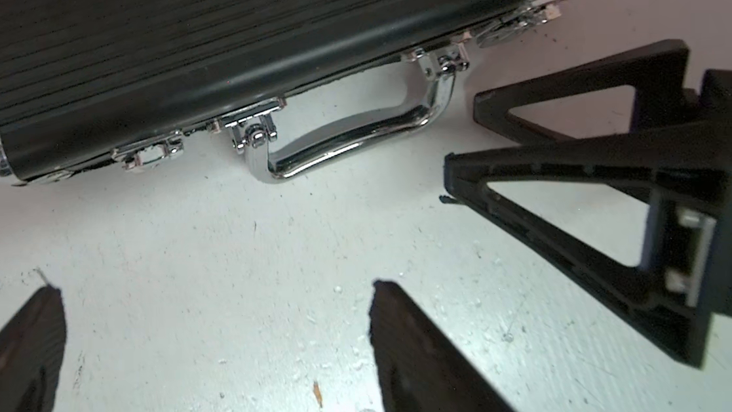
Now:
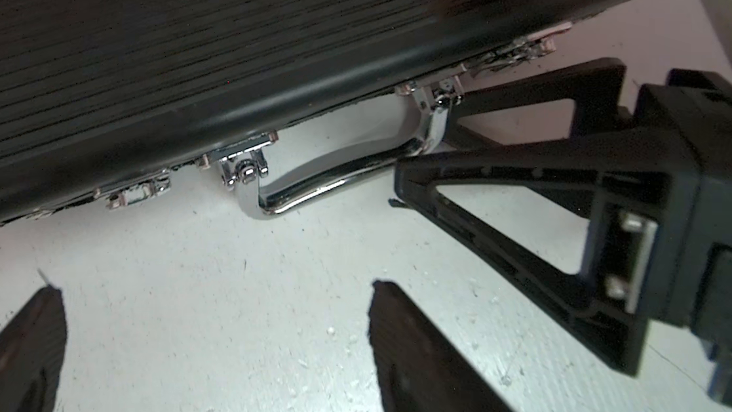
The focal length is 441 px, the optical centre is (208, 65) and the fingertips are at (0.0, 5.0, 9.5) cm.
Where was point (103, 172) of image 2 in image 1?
[120, 132]
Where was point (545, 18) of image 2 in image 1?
out of view
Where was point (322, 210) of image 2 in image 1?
[330, 175]
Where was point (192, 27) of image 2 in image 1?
out of view
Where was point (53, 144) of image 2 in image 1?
[73, 105]
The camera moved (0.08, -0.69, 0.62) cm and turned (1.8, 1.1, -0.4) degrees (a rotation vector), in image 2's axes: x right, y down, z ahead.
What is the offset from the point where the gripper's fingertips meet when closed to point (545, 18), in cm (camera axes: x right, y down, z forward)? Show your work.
Same point in image 1: out of view, so can't triangulate
Depth ≈ 17.8 cm
Right of the camera = (x - centre x) · depth / focal length = (545 - 208) · 17.8 / 441 = 13.6 cm
Down from the camera = (y - centre y) · depth / focal length = (18 - 65) · 17.8 / 441 = -1.9 cm
Offset = (right, down, depth) - fingertips = (13.6, -1.9, 17.8) - (0.0, 5.0, 9.5) = (13.6, -6.9, 8.3) cm
Is that point where the fingertips would close? no
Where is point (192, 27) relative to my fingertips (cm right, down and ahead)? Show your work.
Same point in image 1: out of view, so can't triangulate
Depth ≈ 16.0 cm
Right of the camera = (x - centre x) · depth / focal length = (192 - 208) · 16.0 / 441 = -0.6 cm
Down from the camera = (y - centre y) · depth / focal length = (27 - 65) · 16.0 / 441 = -1.4 cm
Offset = (right, down, depth) - fingertips = (-0.6, -1.4, 16.0) - (0.0, 5.0, 9.5) = (-0.6, -6.4, 6.5) cm
Is that point where the fingertips would close? no
